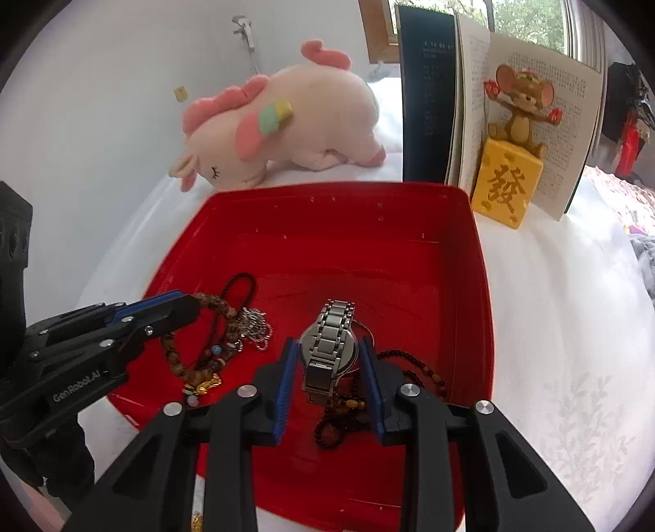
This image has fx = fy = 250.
[request] Quick one: depth of the spot at (400, 104), in centimetres? Use a full sentence.
[reply] The depth of the spot at (400, 104) is 47.4 centimeters.
[request] Give the pixel coordinates of a red tray.
[reply] (484, 287)
[request] What's the front-to-back distance from the silver metal watch at (329, 343) to the spot at (509, 339), relative to the camera, in centimetres? Use a full sentence.
[reply] In this image, the spot at (509, 339) is behind the silver metal watch at (329, 343) by roughly 3.9 centimeters.
[request] At which pixel can you see the open standing book, and how far away, in centimetres?
[reply] (429, 102), 16.9 centimeters
[request] I need to know which of the spot at (141, 246) and the spot at (202, 438) is farther from the camera. Use a full sentence.
[reply] Of the spot at (141, 246) and the spot at (202, 438), the more distant from the viewpoint is the spot at (141, 246).
